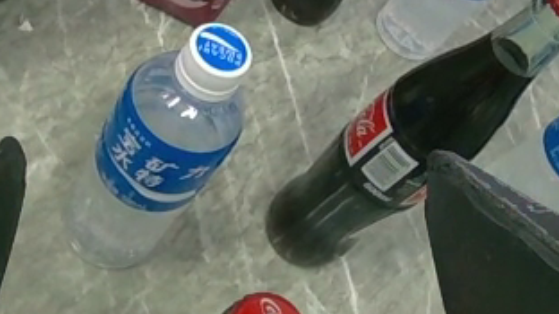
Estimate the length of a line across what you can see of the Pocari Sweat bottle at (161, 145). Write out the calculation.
Physical span ≈ 5.8 cm
Edges: (110, 117), (212, 173)
Apparent span = sqrt((212 - 110)^2 + (173 - 117)^2) = 116 px
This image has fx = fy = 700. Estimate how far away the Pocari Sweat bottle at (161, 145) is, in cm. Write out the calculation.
Distance = focal length * physical span / apparent span = 700 * 5.8 / 116 = 35.0 cm
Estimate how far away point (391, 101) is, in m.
0.385
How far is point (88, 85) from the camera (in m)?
0.521
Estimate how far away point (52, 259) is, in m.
0.442
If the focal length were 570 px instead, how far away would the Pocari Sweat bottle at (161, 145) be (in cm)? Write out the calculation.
Distance = focal length * physical span / apparent span = 570 * 5.8 / 116 = 28.5 cm
